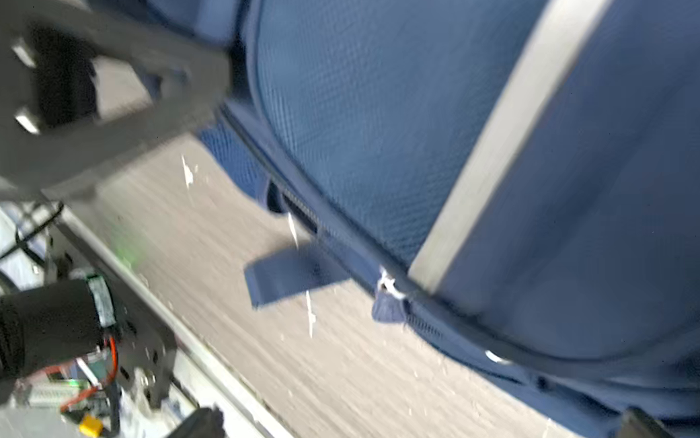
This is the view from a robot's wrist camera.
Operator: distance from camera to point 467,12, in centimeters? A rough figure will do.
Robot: 11 cm
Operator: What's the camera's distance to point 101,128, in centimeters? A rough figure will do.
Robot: 17 cm
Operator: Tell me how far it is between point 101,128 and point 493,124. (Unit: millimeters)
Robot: 131 mm
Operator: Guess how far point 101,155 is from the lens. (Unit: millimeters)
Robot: 168 mm
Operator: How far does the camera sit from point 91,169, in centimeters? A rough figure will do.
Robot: 17 cm
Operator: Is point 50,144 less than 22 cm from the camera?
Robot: Yes
